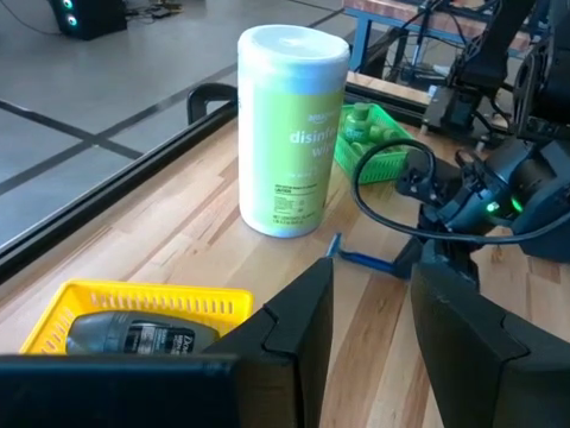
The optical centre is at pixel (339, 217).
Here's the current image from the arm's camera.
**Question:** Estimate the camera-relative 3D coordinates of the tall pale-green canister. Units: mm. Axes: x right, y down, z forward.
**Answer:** (-39, -138, 331)

